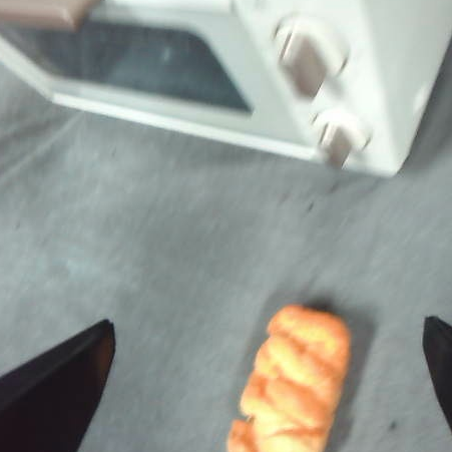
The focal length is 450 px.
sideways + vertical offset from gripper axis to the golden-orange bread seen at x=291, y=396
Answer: Move 13 mm to the right and 123 mm down.
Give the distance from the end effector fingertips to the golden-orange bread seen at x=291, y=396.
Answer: Something like 166 mm.
